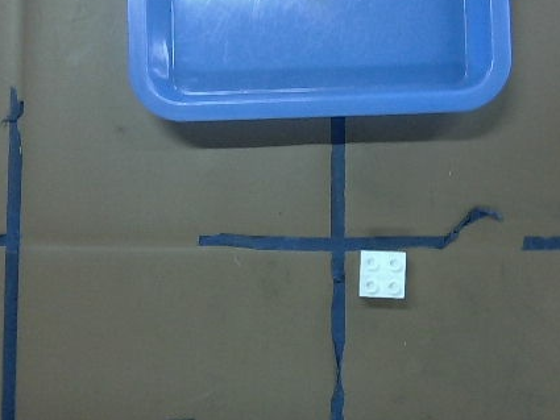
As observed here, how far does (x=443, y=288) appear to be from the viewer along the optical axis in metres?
0.43

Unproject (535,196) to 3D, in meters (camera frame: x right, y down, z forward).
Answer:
(0.185, -0.010, 0.427)

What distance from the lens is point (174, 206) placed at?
45.7 centimetres

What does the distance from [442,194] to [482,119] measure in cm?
6.3

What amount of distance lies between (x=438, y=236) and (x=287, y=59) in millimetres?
170

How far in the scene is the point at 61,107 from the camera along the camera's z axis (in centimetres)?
47.0

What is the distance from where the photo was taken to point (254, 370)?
445 mm

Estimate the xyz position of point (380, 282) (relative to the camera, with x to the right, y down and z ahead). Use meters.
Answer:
(0.070, 0.050, 0.419)

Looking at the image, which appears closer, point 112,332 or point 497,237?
point 497,237

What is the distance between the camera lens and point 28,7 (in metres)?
0.48

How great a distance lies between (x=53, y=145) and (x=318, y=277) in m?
0.22

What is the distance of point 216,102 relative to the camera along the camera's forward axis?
1.387ft

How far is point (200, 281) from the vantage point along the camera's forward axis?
0.45 metres

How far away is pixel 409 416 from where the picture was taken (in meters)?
0.43

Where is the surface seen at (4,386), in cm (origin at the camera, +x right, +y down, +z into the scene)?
(-20.0, 12.9, 46.6)

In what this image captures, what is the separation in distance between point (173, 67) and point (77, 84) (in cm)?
7.4

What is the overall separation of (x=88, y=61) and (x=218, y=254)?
0.17 m

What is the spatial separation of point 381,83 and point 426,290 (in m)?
0.15

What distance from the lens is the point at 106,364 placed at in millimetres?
458

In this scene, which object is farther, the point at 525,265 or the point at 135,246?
the point at 135,246
